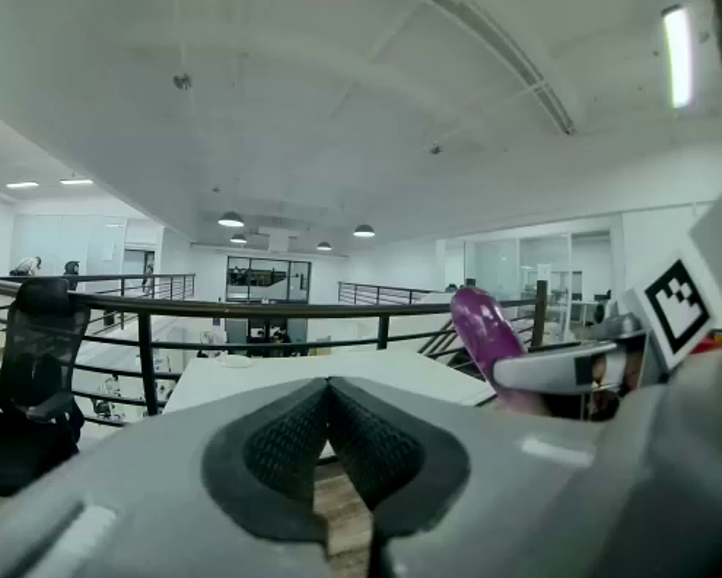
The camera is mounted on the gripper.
<question>distance camera the eggplant seen at <486, 327>
(in meters) Just the number.</question>
<answer>0.19</answer>
<question>Compute the depth of the spot at pixel <530, 202> in camera coordinates. (in meters) Just the number.</question>
<answer>3.61</answer>
<question>What distance is the spot at pixel <283, 107> from the camera at? (in meters) Just the number.</question>
<answer>2.49</answer>
<question>What is the distance between the camera and the spot at pixel <347, 184>? (in meters) Just the number.</question>
<answer>5.06</answer>
